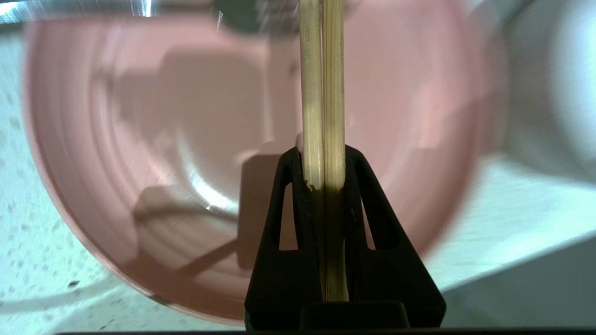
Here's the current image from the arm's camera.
whether the spot at [31, 286] is farther from the viewer than the spot at [513, 215] Answer: no
Along the viewing direction, how far away is the speckled counter at [27, 242], in mm? Tell me briefly. Answer: Roughly 140 mm.
What's nearer the camera in this picture, the spot at [36, 313] or the spot at [567, 211]? Tell me briefly. Answer: The spot at [36, 313], by the look of it.
Between the spot at [513, 215] and the spot at [36, 313], what's the distance, in mm? Tell me briefly. Answer: That's roughly 252 mm.
Find the depth of the spot at [38, 320]. Give it in mm. Tell me briefly. Answer: 142 mm from the camera.
